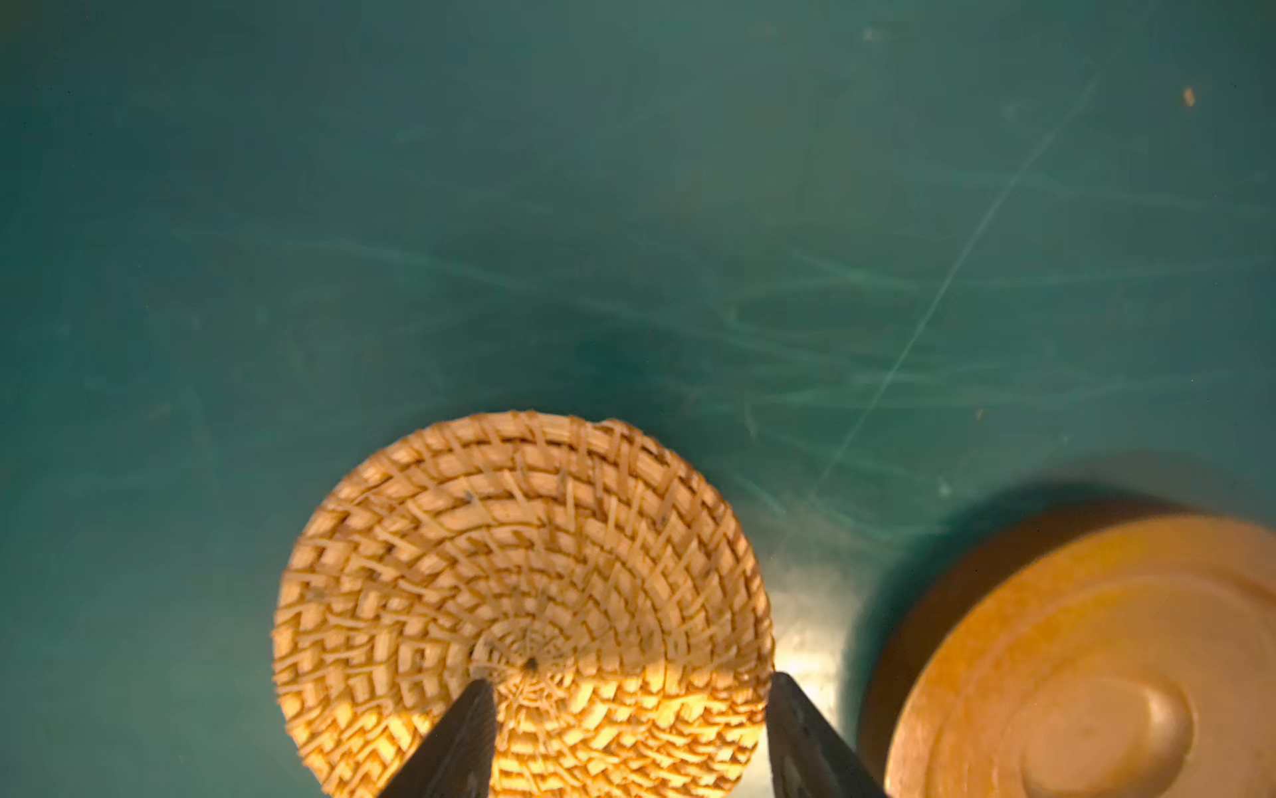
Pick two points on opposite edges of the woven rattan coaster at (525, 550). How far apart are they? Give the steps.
Physical size ≈ 9.1 cm
Edge pixels: (278, 605), (768, 605)
Size in the image = 768 - 278 = 490 px
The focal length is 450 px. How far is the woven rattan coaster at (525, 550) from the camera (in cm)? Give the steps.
Depth = focal length · physical size / size in the image = 450 · 9.1 / 490 = 8.4 cm
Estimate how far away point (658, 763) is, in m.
0.091
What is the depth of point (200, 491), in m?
0.089
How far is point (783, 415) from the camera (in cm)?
9.0
